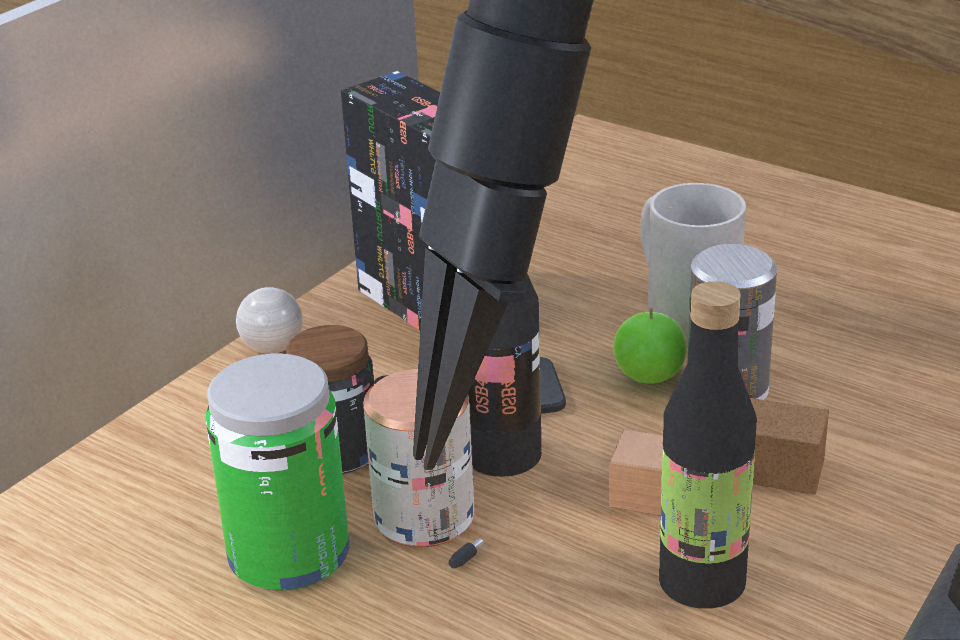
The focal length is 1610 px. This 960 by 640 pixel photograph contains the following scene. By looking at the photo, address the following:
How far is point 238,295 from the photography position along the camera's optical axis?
1757 mm

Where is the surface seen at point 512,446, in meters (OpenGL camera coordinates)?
(0.024, -0.095, -1.212)

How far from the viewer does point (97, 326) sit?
1.594 metres

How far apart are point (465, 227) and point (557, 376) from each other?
1.599 feet

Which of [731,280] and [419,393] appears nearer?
[419,393]

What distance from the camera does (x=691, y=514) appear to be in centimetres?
105.3

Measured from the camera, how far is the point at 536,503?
1196mm

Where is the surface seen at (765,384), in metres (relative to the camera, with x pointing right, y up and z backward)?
(0.227, -0.051, -1.283)

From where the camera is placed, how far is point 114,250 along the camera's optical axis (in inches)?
62.32

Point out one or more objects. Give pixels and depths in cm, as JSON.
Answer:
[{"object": "bottle", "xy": [708, 461], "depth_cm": 102.7}, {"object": "cube", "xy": [636, 472], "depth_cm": 116.4}]

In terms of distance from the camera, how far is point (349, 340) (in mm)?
1209

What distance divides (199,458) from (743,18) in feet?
10.598

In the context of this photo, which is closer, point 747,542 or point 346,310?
point 747,542

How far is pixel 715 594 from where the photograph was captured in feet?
3.563

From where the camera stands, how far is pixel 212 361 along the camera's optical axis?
1378 mm

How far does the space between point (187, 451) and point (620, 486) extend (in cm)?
34.6

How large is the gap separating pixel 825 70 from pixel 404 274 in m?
2.742

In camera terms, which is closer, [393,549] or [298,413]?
[298,413]
